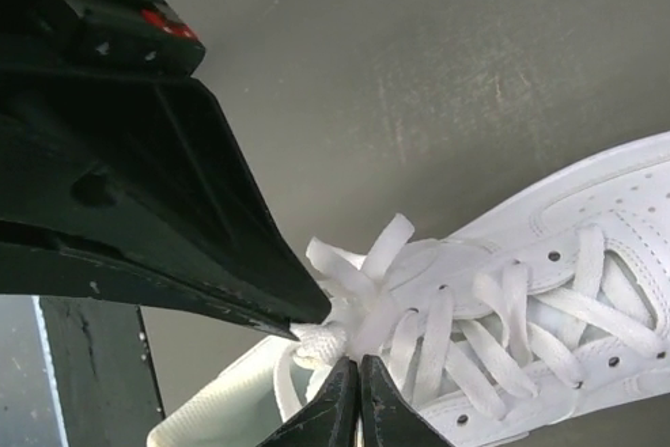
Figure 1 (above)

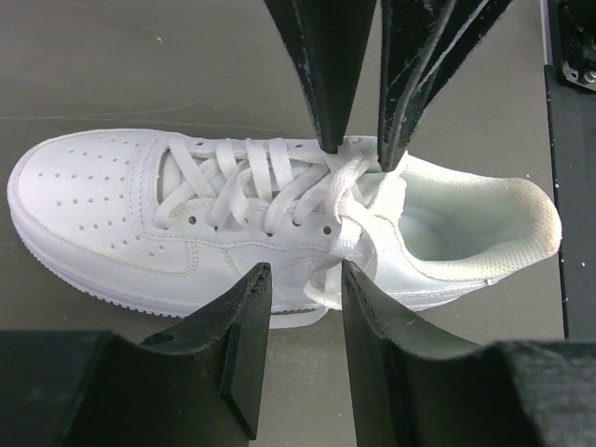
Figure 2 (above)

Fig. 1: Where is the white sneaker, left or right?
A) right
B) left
A) right

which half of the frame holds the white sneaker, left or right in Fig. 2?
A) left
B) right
A) left

